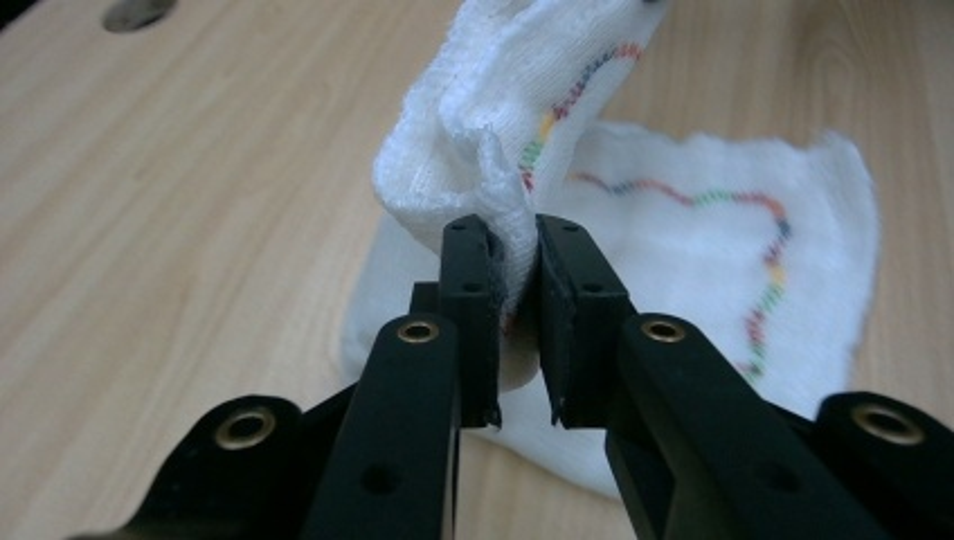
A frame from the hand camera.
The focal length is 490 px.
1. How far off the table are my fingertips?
The tool tip's height over the table is 7.1cm.
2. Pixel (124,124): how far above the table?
Relative to the table, the height of pixel (124,124) is 0.0cm.
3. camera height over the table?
The camera is 16.1cm above the table.
